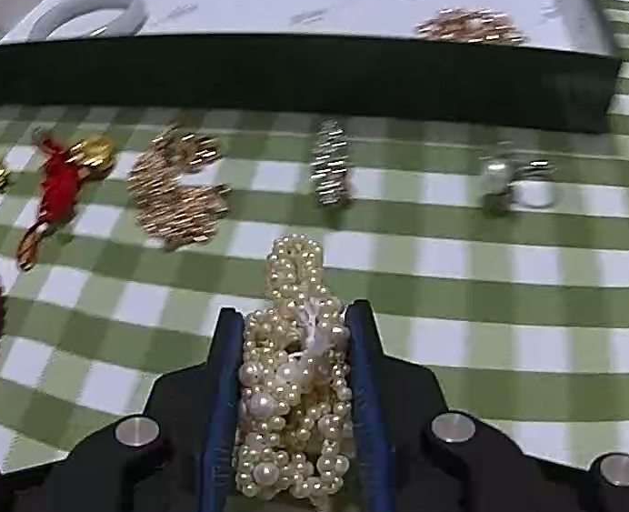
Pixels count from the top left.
1. distance camera point 13,416
13.8 centimeters
2. Find the distance between point 295,225 and the camera.
17.6 centimeters
3. For the log: distance between point 564,349 and point 147,446?
11.3 centimeters
